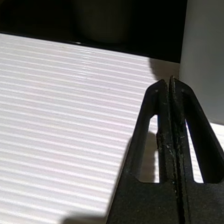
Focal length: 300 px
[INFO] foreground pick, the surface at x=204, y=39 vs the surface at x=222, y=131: the surface at x=204, y=39
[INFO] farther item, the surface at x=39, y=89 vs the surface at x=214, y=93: the surface at x=39, y=89
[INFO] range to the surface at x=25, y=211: 5.8 inches
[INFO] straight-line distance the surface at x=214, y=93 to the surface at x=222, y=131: 1.2 inches
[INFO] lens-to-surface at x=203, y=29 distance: 5.2 inches
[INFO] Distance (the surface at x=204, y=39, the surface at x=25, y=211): 4.6 inches
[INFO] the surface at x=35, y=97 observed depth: 7.5 inches
